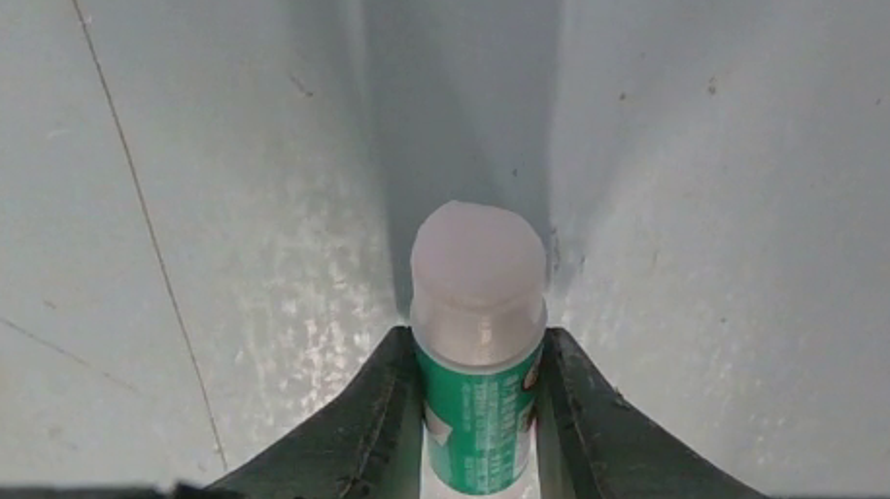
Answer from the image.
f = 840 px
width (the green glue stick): 0.7 inches.
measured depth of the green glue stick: 4.3 inches.
